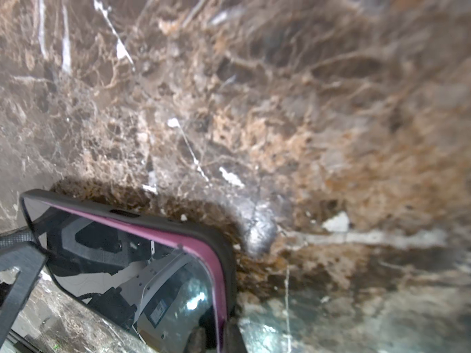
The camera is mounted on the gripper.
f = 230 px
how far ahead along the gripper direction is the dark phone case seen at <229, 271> Roughly 0.5 cm.
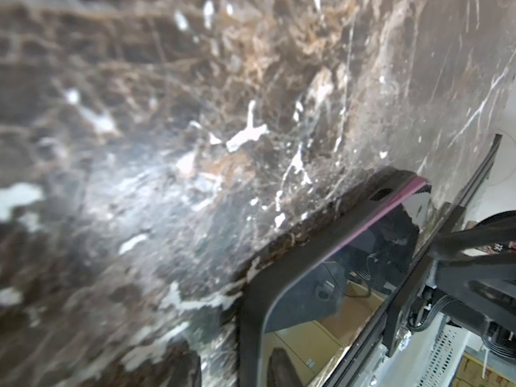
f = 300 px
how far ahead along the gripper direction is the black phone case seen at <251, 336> Roughly 1.1 cm.
